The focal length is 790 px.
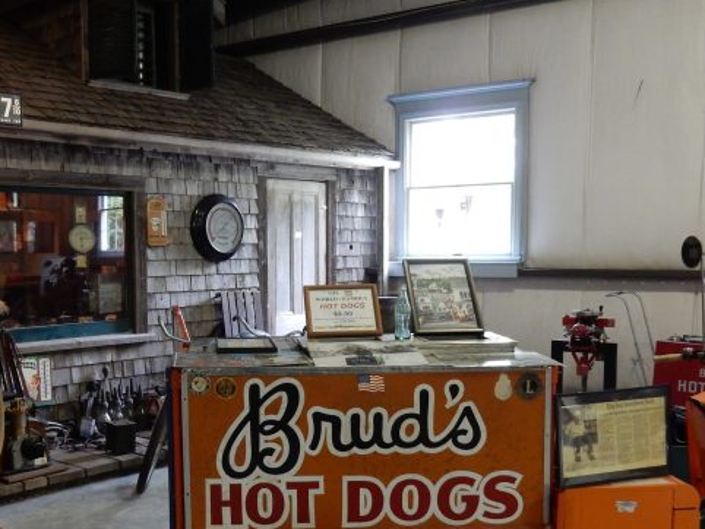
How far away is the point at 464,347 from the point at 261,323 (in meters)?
5.29

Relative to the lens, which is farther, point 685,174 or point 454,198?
point 454,198

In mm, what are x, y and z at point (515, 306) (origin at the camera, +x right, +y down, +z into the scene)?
(1839, 487, 9173)

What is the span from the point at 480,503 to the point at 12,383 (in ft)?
13.5

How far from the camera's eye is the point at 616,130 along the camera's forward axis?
8.57 meters

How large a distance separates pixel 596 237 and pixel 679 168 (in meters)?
1.03

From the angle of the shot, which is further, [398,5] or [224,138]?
[398,5]

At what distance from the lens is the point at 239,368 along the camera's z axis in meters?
2.94

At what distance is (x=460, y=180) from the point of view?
32.1 feet

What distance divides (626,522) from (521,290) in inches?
243

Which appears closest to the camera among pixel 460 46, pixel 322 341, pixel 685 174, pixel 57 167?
pixel 322 341

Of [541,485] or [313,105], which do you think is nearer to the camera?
[541,485]

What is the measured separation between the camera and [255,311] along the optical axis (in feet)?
27.8

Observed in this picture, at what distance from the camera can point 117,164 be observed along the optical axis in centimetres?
713

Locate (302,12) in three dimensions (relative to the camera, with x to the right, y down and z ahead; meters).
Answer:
(-0.71, -3.42, 11.04)

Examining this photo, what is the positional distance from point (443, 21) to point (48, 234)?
5.45 meters

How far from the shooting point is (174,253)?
25.1 ft

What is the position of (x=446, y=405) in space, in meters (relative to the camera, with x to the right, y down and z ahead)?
(0.36, 0.55, 3.06)

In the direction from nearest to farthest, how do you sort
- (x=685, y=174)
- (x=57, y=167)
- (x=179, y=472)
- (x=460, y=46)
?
(x=179, y=472), (x=57, y=167), (x=685, y=174), (x=460, y=46)

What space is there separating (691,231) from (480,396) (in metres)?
5.85

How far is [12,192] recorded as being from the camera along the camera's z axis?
6.44 metres

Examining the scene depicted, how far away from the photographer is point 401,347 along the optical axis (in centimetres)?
346

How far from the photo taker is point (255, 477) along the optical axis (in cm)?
298
